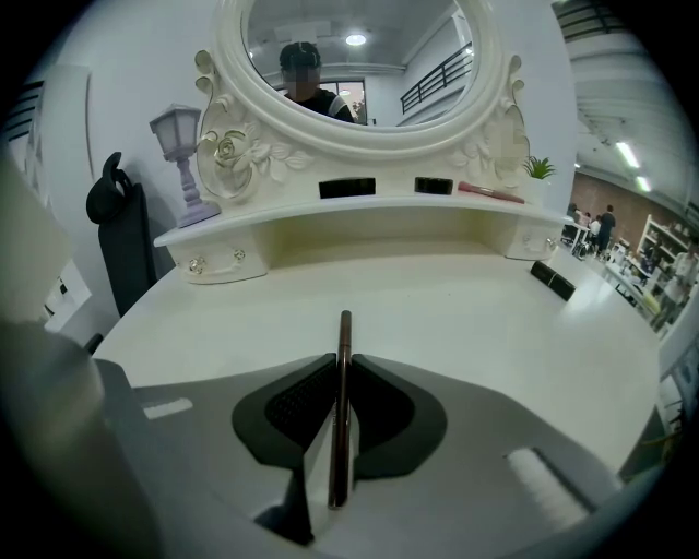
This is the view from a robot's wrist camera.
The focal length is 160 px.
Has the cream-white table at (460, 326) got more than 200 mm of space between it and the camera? no
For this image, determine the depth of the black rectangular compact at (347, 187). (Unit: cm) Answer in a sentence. The black rectangular compact at (347, 187) appears at a camera distance of 16.7 cm.
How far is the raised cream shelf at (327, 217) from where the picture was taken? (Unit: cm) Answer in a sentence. The raised cream shelf at (327, 217) sits 27.6 cm from the camera.
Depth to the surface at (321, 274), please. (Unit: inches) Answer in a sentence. The surface at (321, 274) sits 8.3 in from the camera.
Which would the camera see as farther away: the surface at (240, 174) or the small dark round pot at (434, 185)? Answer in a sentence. Of the surface at (240, 174) and the small dark round pot at (434, 185), the one sitting further away is the surface at (240, 174).
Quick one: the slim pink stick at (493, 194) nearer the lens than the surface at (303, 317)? no
